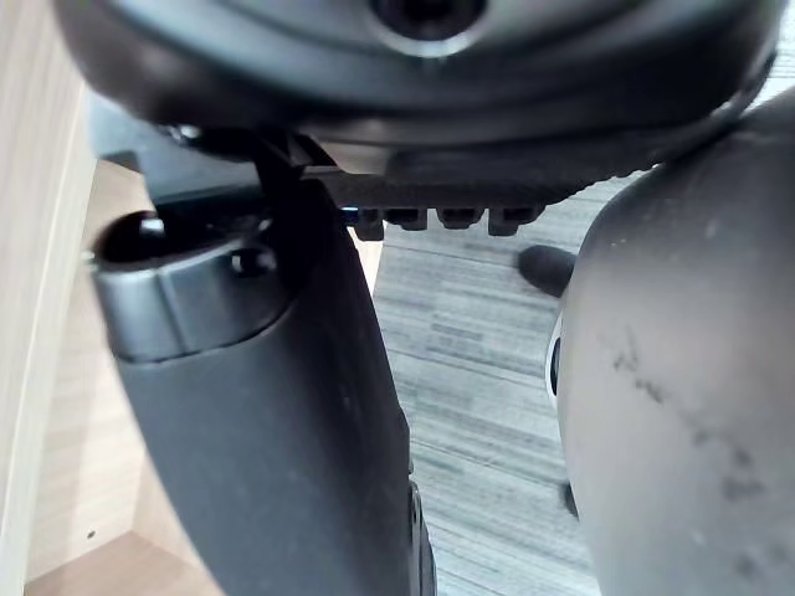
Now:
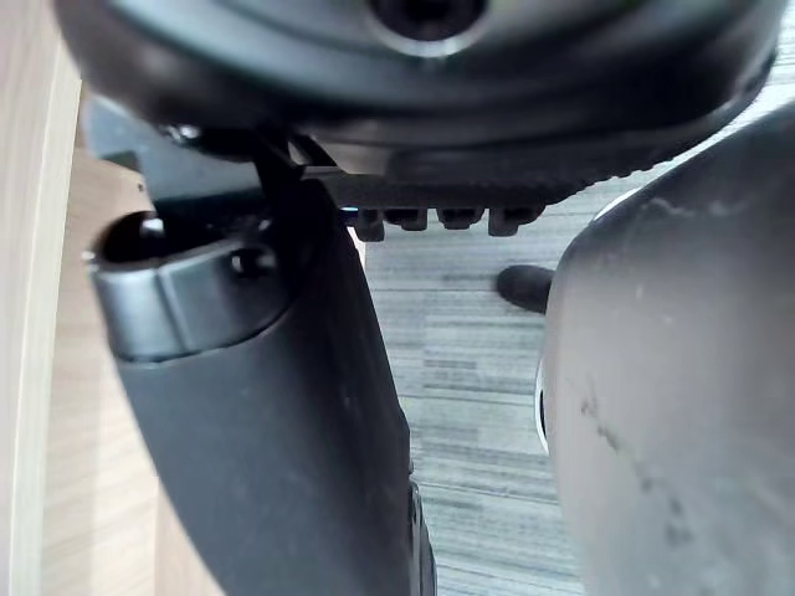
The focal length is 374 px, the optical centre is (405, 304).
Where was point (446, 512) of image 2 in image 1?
[427, 469]
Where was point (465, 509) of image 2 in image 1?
[445, 470]
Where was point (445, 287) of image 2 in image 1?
[465, 255]
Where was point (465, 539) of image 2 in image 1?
[441, 498]
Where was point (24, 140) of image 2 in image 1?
hidden
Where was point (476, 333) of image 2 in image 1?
[488, 306]
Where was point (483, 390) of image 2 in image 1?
[485, 362]
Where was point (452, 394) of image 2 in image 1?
[454, 361]
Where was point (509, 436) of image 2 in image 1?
[502, 410]
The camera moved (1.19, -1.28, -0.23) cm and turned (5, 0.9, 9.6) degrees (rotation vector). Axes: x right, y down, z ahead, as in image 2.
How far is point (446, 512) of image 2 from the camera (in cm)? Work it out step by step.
Same point in image 1: (427, 469)
Lens distortion: small
Corrected for the turn = (427, 469) rotated by (-5, -0.9, -9.6) degrees = (453, 503)
Disparity in y = 503 - 512 = -9 px, too small to triangulate
Depth by eye ≈ 58.2 cm
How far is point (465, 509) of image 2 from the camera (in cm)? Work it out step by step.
Same point in image 1: (445, 470)
Lens distortion: small
Corrected for the turn = (445, 470) rotated by (-5, -0.9, -9.6) degrees = (472, 501)
Disparity in y = 501 - 509 = -8 px, too small to triangulate
Depth by eye ≈ 57.2 cm
